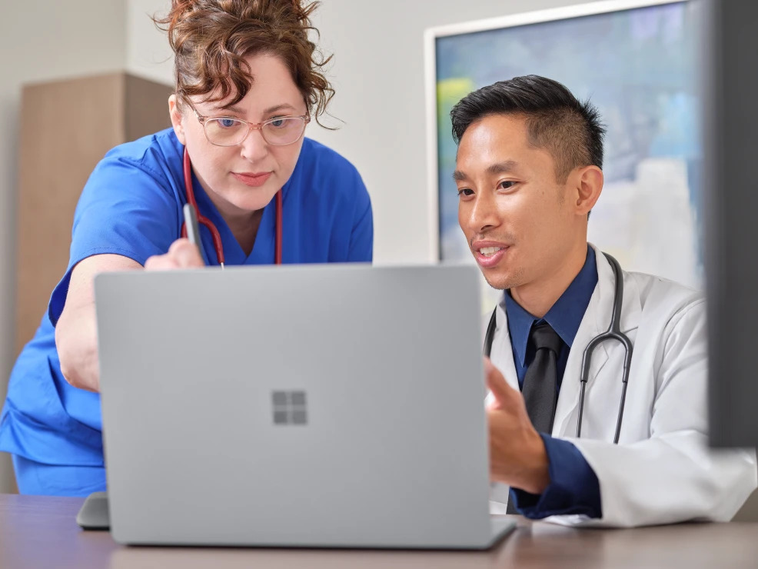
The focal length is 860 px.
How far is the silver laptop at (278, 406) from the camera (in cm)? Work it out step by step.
Endpoints: (101, 406), (484, 406)
Actual size ~ 33.8 cm
Size in pixels = 484 - 101 = 383 px
Depth = focal length * actual size / size in pixels = 860 * 33.8 / 383 = 75.9 cm
